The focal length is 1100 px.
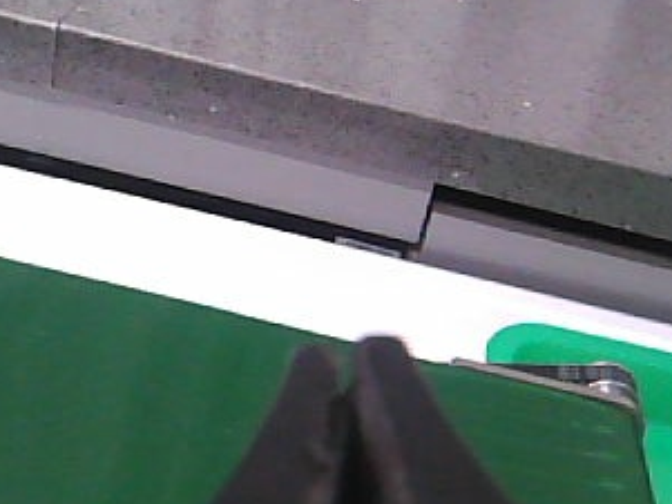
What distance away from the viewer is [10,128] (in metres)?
0.64

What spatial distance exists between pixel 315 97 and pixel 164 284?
0.13 meters

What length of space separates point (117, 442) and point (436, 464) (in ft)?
1.00

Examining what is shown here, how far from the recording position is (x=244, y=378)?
419 millimetres

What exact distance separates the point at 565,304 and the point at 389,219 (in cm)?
11.2

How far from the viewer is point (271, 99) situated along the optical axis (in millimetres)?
598

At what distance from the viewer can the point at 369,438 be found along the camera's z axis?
0.304 feet

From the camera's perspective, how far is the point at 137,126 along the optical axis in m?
0.63

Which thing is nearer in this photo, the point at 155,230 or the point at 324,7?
the point at 155,230

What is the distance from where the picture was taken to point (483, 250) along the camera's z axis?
25.39 inches

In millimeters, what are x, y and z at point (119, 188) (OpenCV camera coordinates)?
(-128, -38, 652)

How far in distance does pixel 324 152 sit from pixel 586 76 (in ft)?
0.64

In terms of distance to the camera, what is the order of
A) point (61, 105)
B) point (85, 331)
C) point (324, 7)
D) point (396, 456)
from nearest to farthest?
point (396, 456), point (85, 331), point (61, 105), point (324, 7)

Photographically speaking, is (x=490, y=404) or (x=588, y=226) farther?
(x=588, y=226)

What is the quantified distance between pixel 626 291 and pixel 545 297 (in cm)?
4.7

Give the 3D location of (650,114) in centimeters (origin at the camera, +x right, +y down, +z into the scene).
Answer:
(19.1, -8.3, 66.1)

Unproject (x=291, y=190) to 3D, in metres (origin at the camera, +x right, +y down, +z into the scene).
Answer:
(-0.026, -0.036, 0.639)

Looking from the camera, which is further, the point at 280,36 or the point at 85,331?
the point at 280,36

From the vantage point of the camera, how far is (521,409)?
435 mm

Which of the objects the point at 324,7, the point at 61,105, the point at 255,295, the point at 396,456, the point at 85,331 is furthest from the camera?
the point at 324,7

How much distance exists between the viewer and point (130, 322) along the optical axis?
16.94 inches

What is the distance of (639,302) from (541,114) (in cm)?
12.4

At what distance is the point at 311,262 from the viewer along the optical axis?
62.2cm
